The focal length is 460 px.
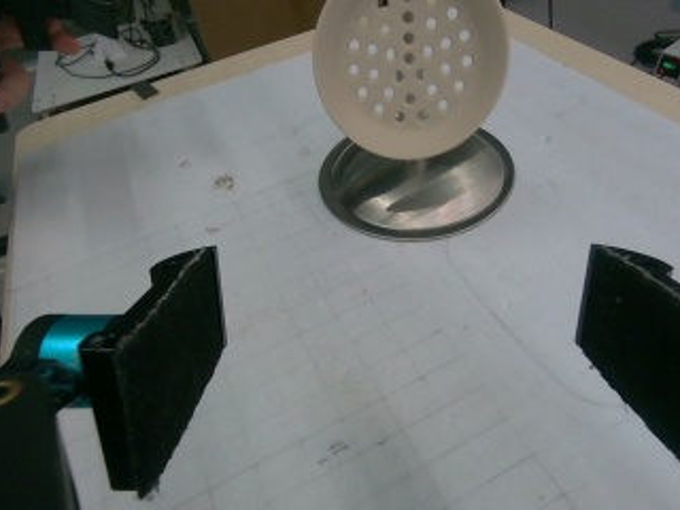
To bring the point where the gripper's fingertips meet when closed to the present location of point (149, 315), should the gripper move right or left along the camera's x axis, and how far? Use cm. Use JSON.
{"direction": "left", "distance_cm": 4.1}

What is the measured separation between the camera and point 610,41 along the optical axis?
5.727 ft

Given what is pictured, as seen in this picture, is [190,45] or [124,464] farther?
[190,45]

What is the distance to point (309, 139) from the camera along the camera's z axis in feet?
1.332

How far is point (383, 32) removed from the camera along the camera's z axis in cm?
27.6

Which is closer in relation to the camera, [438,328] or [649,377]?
[649,377]

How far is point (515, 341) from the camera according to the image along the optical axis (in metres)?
0.248

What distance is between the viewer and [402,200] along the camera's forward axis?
1.079ft

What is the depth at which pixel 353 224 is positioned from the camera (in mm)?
323

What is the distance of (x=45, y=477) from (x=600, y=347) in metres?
0.093

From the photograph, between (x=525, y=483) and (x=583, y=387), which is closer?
(x=525, y=483)

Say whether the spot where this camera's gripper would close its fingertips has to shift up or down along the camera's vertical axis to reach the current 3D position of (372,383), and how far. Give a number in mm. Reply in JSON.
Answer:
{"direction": "down", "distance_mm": 62}

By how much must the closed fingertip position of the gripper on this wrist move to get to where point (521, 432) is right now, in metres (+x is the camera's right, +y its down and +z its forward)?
(0.074, 0.078, 0.104)

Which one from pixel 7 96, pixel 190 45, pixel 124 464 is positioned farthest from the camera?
pixel 190 45

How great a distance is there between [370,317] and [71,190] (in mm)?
301

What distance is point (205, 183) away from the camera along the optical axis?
384 millimetres

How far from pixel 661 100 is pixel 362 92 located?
281 mm

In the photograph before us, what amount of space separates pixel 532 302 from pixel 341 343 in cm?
11.2

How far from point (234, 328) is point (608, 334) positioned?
0.746 ft

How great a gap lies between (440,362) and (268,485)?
0.346ft

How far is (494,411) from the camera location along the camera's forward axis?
0.736 feet

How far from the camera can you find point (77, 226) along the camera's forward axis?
1.219 ft

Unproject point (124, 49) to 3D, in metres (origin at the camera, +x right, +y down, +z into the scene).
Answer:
(-0.932, -0.889, 2.014)

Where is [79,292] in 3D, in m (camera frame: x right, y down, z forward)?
(-0.179, 0.026, 0.322)

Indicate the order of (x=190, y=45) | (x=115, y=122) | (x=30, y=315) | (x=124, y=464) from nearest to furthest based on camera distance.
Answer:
(x=124, y=464) < (x=30, y=315) < (x=115, y=122) < (x=190, y=45)

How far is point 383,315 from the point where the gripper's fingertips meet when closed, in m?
0.163

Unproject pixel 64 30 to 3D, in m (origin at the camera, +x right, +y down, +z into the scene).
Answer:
(-0.202, -0.165, 0.342)
